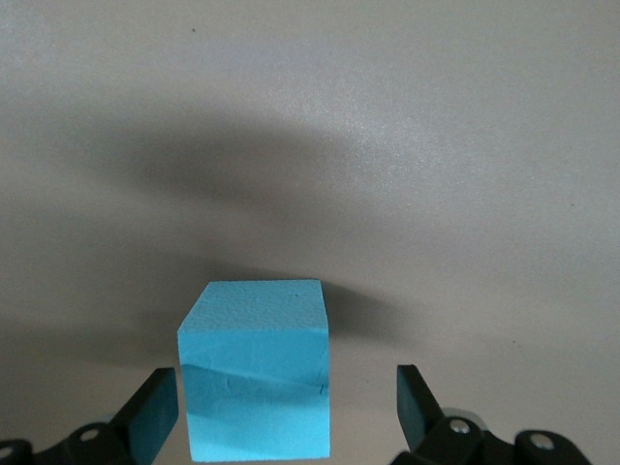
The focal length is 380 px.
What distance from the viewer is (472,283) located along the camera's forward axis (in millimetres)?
204

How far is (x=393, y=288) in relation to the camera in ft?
0.667

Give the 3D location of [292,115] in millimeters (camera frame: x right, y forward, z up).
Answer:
(-10, 182, 57)

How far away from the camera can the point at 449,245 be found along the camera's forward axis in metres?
0.199

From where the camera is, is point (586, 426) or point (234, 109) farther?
point (586, 426)

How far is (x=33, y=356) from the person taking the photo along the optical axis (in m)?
0.204

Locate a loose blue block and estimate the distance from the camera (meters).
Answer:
(258,367), 0.146 meters

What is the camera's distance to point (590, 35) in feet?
0.584

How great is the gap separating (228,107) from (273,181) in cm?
4.2

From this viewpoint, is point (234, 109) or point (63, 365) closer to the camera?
point (234, 109)

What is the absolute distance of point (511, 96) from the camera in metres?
0.183

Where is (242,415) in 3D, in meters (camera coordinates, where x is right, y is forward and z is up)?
(-0.028, 0.150, -0.073)

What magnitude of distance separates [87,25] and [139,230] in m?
0.097

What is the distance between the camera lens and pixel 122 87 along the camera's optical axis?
176mm

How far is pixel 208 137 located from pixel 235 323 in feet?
0.299

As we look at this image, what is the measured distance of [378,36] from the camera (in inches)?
6.89

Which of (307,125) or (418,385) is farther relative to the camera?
(307,125)

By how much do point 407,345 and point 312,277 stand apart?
6.8 centimetres
